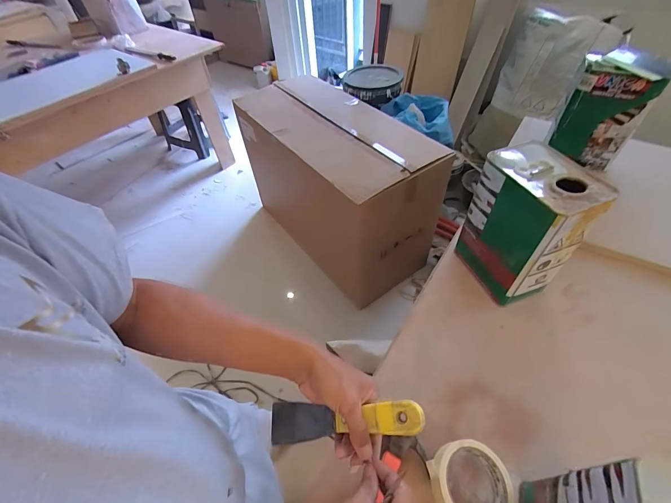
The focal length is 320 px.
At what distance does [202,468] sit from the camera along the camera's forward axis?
28.7 centimetres

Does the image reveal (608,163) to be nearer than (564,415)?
No

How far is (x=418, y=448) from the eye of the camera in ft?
1.42

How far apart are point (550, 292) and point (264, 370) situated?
514 millimetres

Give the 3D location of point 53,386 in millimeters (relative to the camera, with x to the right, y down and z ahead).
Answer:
(-159, 76, 181)

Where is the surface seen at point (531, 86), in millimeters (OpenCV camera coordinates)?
(929, -782, 1527)

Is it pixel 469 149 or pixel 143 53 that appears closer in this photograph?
pixel 143 53

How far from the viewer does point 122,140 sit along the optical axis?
2.38 metres

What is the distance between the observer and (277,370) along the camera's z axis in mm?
381

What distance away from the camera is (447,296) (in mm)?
587

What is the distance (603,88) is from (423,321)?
0.62 metres

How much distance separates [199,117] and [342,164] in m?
1.29

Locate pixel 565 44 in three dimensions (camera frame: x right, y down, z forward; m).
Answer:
(0.977, -0.879, 1.370)

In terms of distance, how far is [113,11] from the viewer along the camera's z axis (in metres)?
1.56

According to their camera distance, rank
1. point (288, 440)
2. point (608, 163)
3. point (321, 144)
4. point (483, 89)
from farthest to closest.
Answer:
1. point (483, 89)
2. point (321, 144)
3. point (608, 163)
4. point (288, 440)

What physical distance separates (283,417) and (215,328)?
0.15 m

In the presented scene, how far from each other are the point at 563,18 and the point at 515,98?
0.33m

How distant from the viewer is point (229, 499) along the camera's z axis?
0.32 meters

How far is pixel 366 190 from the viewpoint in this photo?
101.4cm

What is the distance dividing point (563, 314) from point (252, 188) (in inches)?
71.01

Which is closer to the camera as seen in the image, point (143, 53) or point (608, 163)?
point (608, 163)

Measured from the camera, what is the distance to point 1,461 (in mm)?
150

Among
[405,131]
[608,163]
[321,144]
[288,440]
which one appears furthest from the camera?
[405,131]
